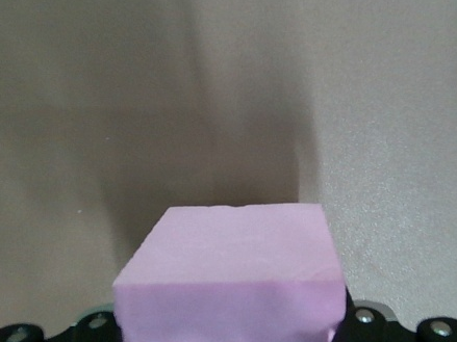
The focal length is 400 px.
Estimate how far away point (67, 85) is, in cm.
17.2
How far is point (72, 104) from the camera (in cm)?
17.3
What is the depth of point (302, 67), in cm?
17.4
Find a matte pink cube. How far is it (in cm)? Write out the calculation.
Location: (230, 290)
Opposite edges: (113, 290), (344, 290)
Apparent size = 344 − 113 = 231 px
Physical size ≈ 6.0 cm
Distance = focal length × physical size ÷ apparent size = 400 × 6.0 ÷ 231 = 10.4 cm
